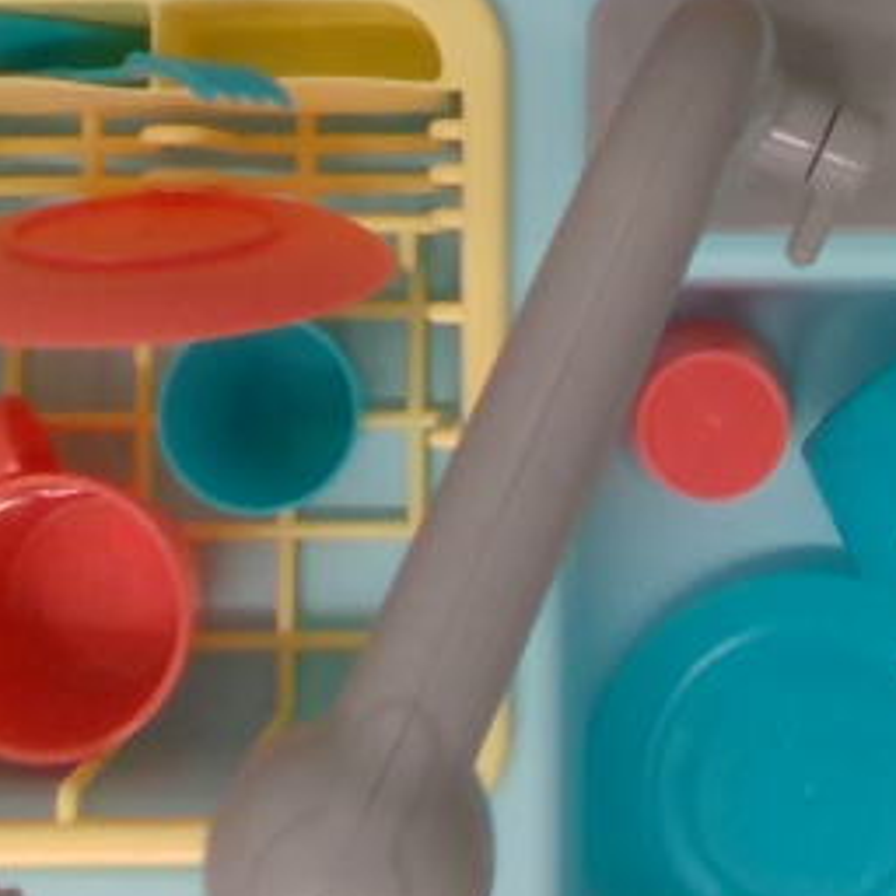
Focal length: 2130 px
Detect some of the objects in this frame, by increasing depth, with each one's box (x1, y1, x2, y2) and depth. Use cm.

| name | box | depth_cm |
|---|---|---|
| red cup | [630, 318, 791, 500] | 43.2 |
| blue cup | [158, 326, 360, 514] | 45.3 |

